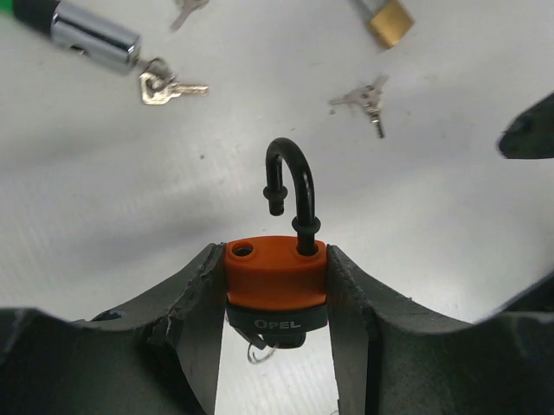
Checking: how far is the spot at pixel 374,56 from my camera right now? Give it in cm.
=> 26.3cm
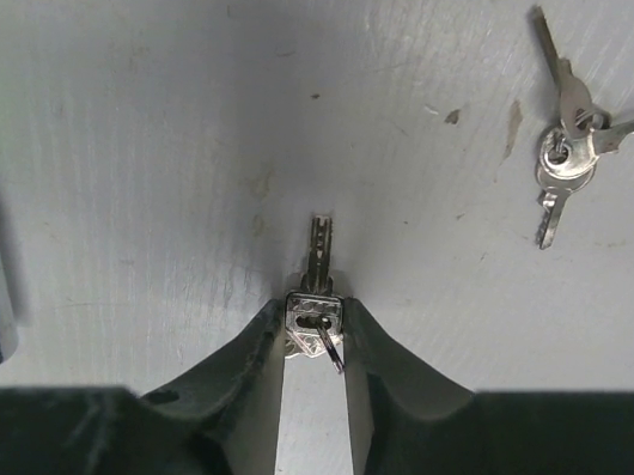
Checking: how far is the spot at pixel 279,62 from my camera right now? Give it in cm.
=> 11.1cm
